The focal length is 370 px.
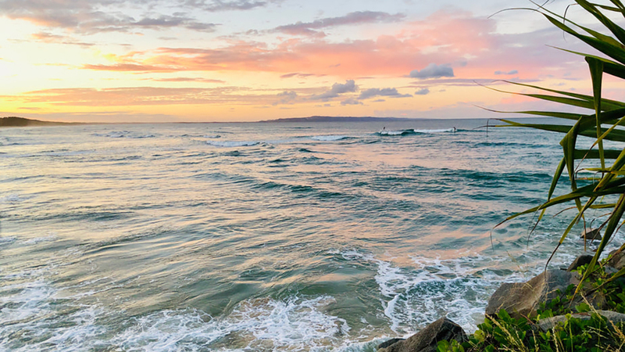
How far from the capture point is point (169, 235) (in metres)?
9.65

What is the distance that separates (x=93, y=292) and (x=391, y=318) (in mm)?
5124

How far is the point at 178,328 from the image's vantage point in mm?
5270

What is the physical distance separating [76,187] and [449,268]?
16611 millimetres

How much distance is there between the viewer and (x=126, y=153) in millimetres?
34688

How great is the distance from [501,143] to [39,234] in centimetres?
4184

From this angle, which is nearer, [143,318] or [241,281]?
[143,318]

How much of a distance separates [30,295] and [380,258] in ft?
21.6

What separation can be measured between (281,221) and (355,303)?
18.0ft

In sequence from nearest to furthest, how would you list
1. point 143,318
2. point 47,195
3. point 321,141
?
point 143,318, point 47,195, point 321,141

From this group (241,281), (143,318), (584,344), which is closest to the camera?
(584,344)

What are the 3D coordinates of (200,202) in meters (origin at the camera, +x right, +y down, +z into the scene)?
(-4.25, 0.99, 13.86)

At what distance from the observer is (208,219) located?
446 inches

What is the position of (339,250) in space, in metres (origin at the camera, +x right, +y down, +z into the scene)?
(0.63, 1.74, 8.53)

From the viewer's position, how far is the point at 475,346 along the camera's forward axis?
278 cm

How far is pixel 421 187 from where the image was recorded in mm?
16531

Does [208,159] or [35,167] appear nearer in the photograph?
[35,167]

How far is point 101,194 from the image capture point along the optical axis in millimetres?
15109

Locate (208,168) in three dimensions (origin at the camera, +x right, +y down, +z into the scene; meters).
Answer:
(-6.90, -0.49, 24.34)

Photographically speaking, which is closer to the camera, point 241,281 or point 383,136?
point 241,281

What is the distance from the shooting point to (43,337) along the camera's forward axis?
5062mm

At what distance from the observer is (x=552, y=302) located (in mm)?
3857

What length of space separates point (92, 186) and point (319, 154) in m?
20.7
